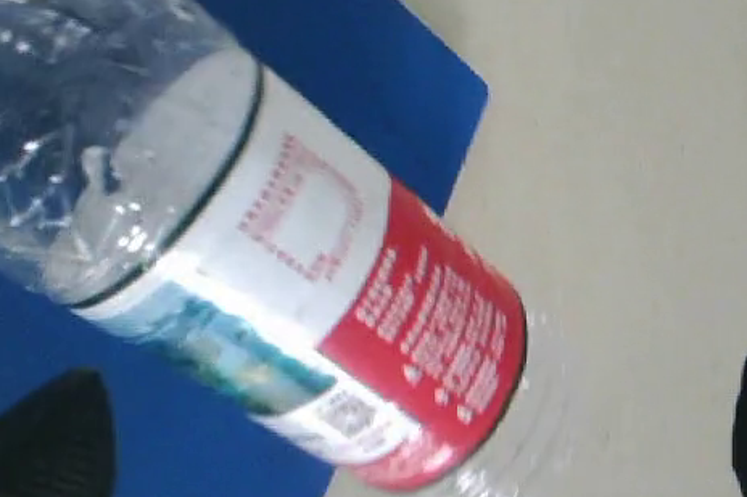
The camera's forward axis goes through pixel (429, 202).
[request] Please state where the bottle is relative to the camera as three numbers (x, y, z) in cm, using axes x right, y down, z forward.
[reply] (-5.1, -0.7, 12.9)
